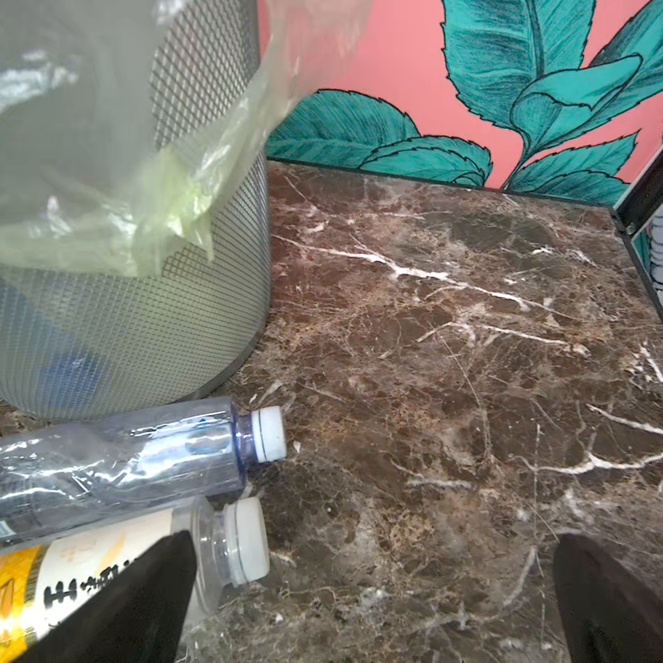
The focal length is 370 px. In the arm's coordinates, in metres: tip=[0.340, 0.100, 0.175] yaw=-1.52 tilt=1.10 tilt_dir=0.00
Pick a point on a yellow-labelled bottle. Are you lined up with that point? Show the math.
Yellow-labelled bottle: at (35, 597)
Going straight down, the gripper lands at: (339, 602)
Offset right in the picture ≈ -0.136 m
Offset up in the picture ≈ -0.001 m
Picture right, in the arm's axes = (cos(yaw), sin(yaw)) = (cos(-1.52), sin(-1.52)) = (0.051, -0.999)
Picture up, in the arm's axes = (-sin(yaw), cos(yaw)) = (0.999, 0.051)
Move = offset right × picture right + offset up × picture up = -0.136 × (0.051, -0.999) + (-0.001) × (0.999, 0.051) = (-0.008, 0.136) m
Target = tip + move = (0.340, 0.100) + (-0.008, 0.136) = (0.332, 0.236) m
Length of the move = √((-0.008)² + 0.136²) = 0.136 m
Lined up (within 0.02 m)? 0.136 ≥ 0.02, so no
